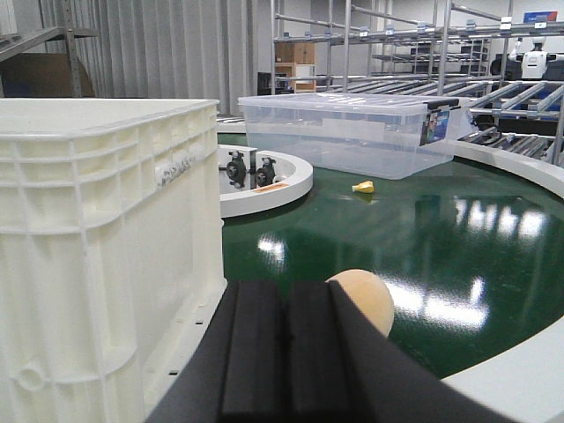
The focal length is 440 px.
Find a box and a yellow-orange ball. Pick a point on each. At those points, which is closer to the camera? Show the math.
Box: pixel (107, 239), depth: about 26.0 cm
Yellow-orange ball: pixel (369, 295), depth: about 40.4 cm
Compare the depths: 26.0 < 40.4
Closer to the camera: box
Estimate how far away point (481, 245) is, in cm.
66.2
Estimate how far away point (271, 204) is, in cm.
83.2
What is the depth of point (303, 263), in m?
0.61
